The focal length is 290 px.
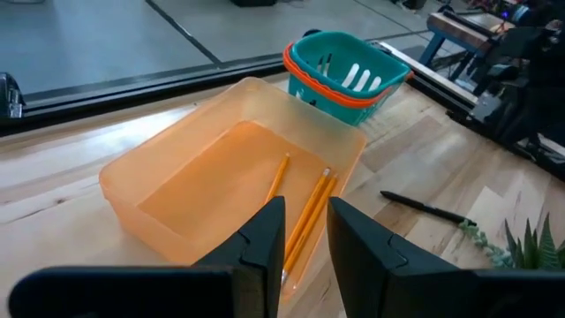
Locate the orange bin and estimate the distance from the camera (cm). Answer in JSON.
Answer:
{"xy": [168, 168], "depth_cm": 31.7}

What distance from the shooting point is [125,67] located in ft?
6.371

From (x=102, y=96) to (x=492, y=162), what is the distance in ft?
2.189

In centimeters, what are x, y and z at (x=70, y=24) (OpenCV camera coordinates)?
(-162.4, -104.0, 214.5)

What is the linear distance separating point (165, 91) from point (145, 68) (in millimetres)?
1845

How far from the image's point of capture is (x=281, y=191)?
35.9cm

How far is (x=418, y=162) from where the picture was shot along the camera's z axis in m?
0.482

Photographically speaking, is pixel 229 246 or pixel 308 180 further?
pixel 308 180

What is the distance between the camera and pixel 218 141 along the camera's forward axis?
38.9cm

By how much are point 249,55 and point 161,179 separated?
7.909 feet

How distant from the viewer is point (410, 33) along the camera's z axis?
4.240 metres

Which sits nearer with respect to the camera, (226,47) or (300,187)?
(300,187)

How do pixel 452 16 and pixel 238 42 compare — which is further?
pixel 238 42

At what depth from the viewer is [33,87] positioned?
1.600 m

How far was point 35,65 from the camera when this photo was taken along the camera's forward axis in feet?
5.683

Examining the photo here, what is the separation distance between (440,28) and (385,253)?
182.1 centimetres

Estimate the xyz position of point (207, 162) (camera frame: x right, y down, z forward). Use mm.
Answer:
(-97, 1, 358)

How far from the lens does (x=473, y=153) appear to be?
1.823ft
